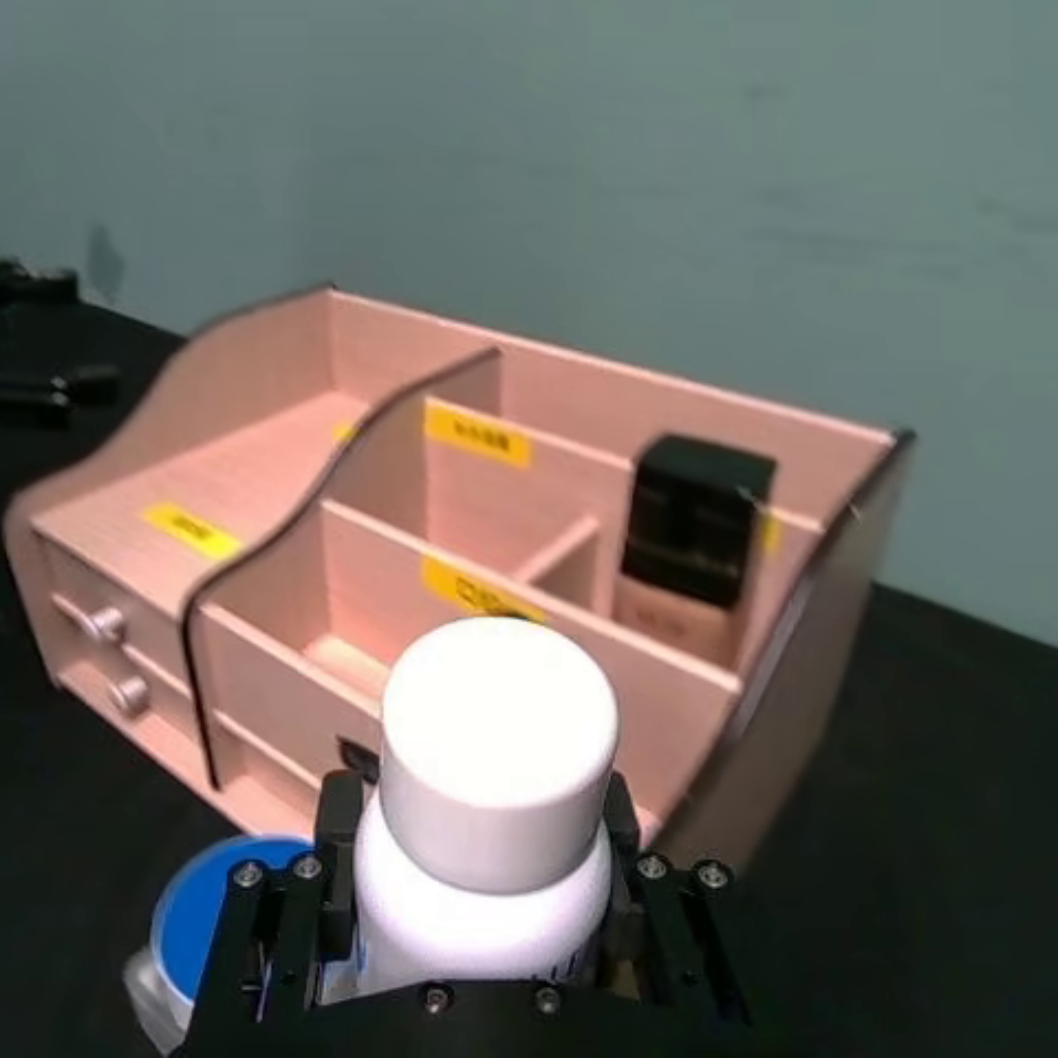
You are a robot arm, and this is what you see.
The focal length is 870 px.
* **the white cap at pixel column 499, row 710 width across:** 3 cm
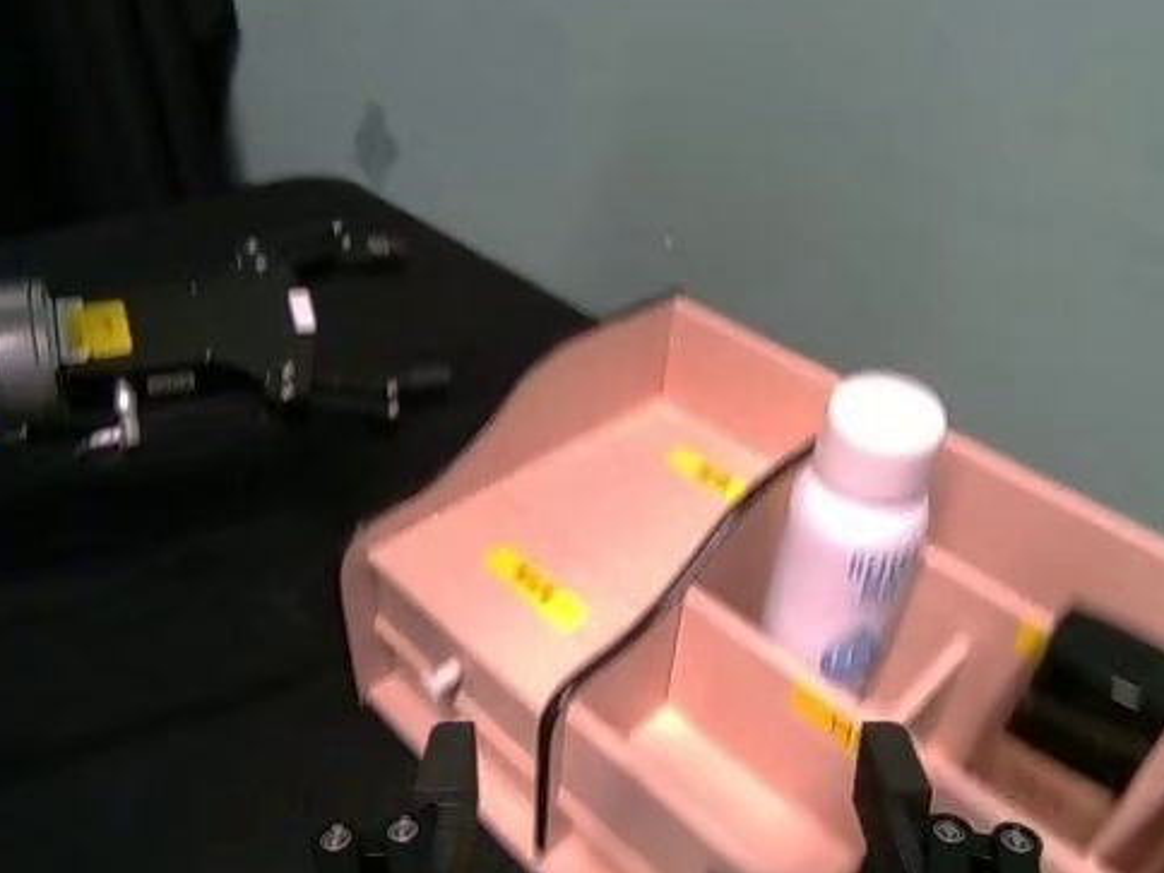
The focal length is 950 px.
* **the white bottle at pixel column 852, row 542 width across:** 4 cm
